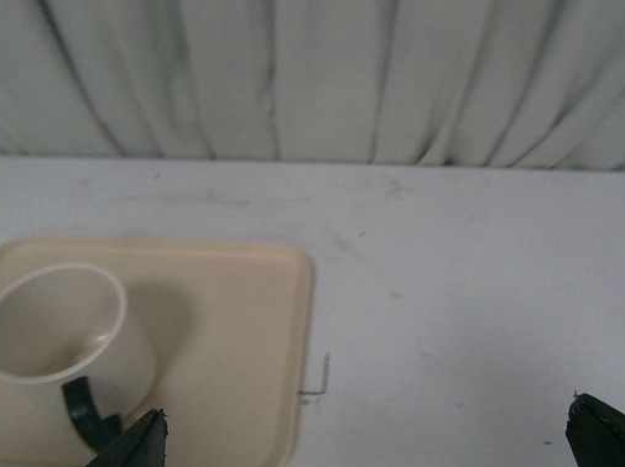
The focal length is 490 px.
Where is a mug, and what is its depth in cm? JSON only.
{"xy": [72, 340], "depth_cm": 39.8}
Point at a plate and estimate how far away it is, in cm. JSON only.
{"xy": [245, 358], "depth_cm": 39.4}
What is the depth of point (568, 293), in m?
0.43
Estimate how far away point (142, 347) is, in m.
0.35
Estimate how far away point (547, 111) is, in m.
0.45
